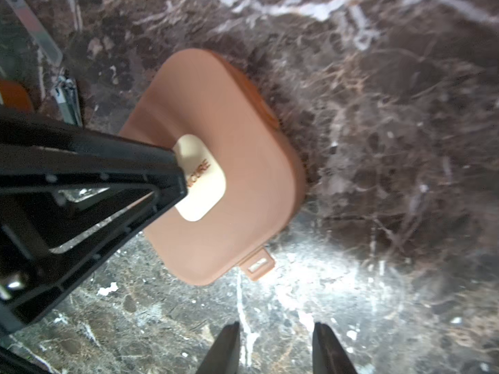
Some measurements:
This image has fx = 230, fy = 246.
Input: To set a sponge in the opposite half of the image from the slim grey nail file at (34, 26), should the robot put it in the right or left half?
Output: right
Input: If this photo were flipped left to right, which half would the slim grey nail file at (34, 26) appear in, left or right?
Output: right
